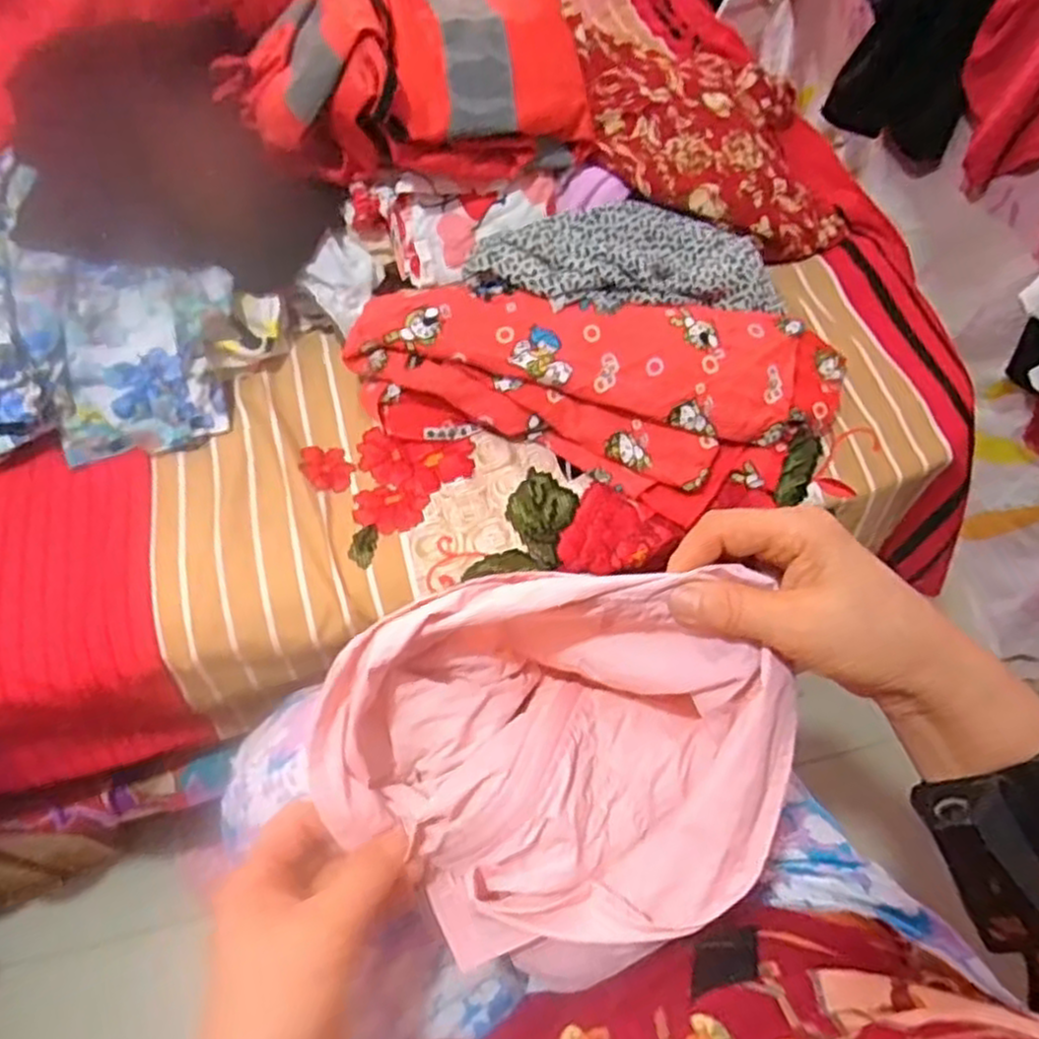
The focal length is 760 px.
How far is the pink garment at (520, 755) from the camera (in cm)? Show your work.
Edge pixels: (307, 773), (793, 773)
Physical size ≈ 22.5 cm
Apparent size = 793 - 307 = 486 px
Depth = focal length × physical size / apparent size = 760 × 22.5 / 486 = 35.2 cm
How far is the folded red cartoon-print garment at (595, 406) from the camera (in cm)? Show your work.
Edge pixels: (343, 356), (841, 397)
Physical size ≈ 37.0 cm
Apparent size = √((841 - 343)² + (397 - 356)²) = 500 px
Depth = focal length × physical size / apparent size = 760 × 37.0 / 500 = 56.2 cm
